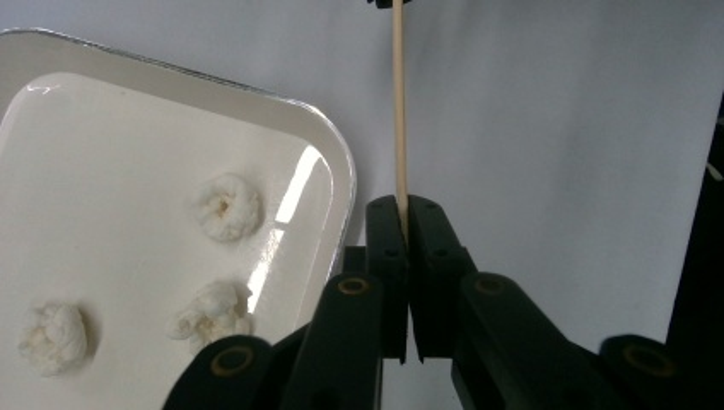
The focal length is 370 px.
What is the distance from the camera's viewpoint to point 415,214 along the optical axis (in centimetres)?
9.2

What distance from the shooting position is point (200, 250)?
13.9cm

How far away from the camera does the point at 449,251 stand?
0.078m

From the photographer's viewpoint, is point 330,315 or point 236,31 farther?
point 236,31

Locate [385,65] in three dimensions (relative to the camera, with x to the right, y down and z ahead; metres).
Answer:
(0.009, -0.056, 0.148)

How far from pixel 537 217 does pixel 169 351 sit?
146 mm

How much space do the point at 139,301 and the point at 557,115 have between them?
0.175 metres

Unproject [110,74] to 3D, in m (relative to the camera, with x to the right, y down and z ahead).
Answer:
(-0.096, -0.050, 0.139)

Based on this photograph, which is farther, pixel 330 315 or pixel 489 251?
pixel 489 251

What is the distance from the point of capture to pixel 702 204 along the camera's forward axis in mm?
143

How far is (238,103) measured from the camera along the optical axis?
0.136 meters

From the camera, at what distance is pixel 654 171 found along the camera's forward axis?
5.61 inches

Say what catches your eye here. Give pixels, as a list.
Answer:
- thin pale wooden skewer (397, 111)

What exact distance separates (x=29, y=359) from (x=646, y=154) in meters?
0.238

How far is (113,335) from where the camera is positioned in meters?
0.136

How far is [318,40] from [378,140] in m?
0.048

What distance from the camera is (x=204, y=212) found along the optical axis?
131mm

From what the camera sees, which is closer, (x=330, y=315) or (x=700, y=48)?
(x=330, y=315)
